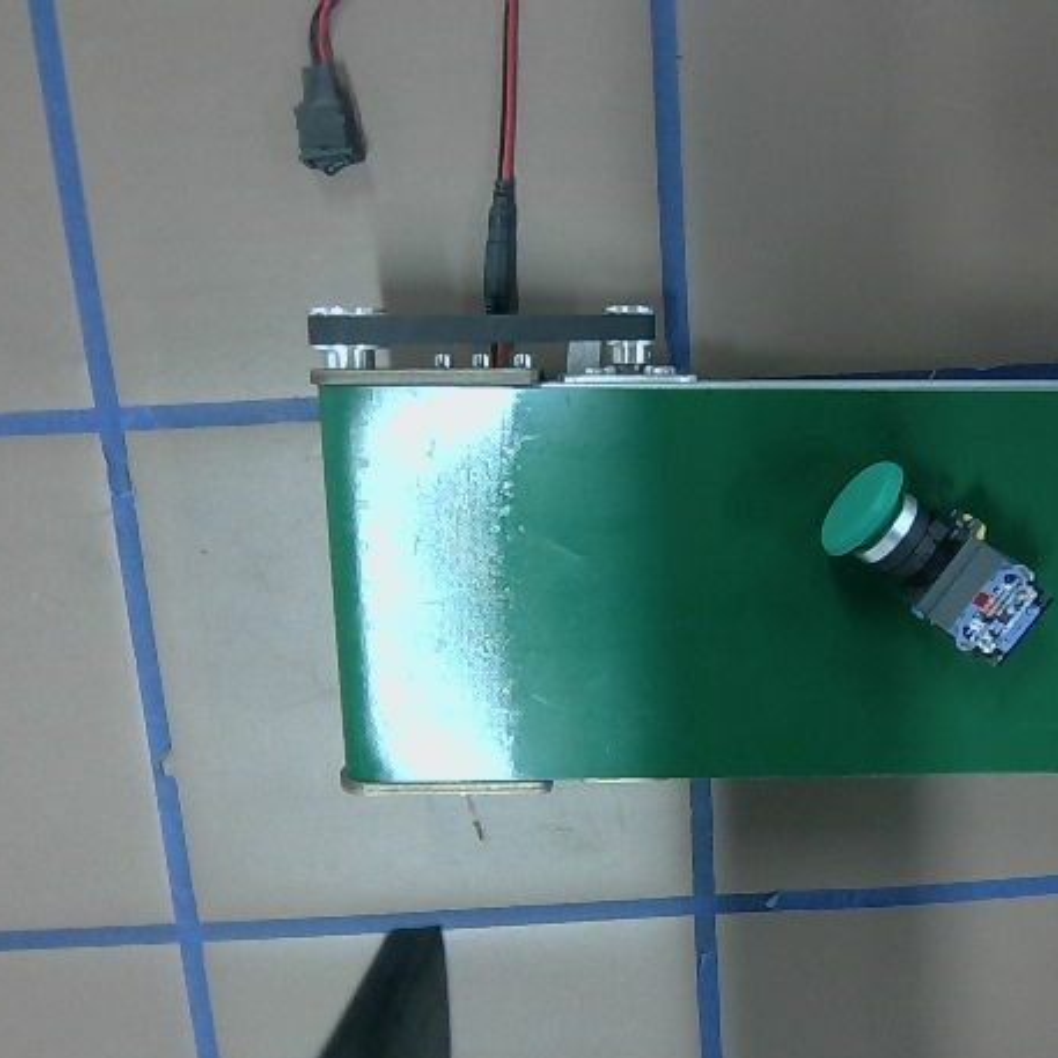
Question: How long is the green button seen at (864, 510) in actual size in meters? Answer in JSON.
Answer: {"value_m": 0.040}

